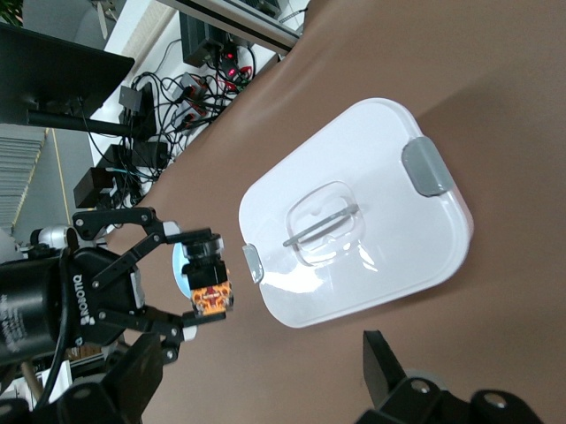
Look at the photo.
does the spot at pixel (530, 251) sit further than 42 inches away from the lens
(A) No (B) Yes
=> A
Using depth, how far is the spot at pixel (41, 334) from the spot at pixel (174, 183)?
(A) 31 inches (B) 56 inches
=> A
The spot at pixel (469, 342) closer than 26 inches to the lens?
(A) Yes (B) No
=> A
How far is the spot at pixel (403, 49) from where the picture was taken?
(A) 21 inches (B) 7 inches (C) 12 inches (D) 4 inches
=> A
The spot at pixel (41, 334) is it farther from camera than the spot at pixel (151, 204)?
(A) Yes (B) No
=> B
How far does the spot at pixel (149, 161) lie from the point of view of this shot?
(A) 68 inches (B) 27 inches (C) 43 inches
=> C
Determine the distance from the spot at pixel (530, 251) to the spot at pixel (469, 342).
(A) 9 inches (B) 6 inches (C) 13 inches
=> B
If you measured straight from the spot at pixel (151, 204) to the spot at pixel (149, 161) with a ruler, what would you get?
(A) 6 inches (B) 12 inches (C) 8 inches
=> A
